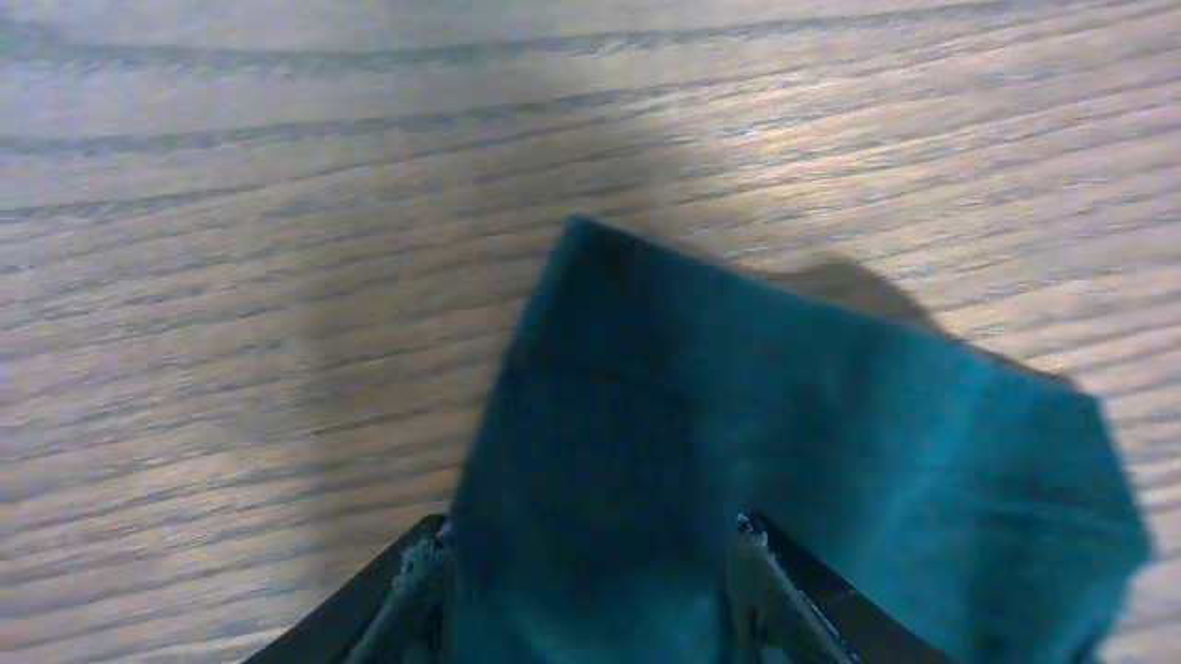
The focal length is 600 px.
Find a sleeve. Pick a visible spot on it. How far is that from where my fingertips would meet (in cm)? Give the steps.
Where the fingertips would meet: pixel (589, 545), depth: about 9.5 cm
Sleeve: pixel (775, 443), depth: about 11.8 cm
Forward = object depth - fingertip depth = 11.8 - 9.5 = 2.3 cm
Right of the fingertips: about 3.7 cm
Down from the fingertips: about -1.2 cm
Straight-line distance = sqrt(forward^2 + right^2 + down^2) = sqrt(2.3^2 + 3.7^2 + (-1.2)^2) = 4.5 cm
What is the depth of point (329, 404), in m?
0.115
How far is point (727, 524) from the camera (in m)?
0.117
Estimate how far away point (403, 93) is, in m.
0.120
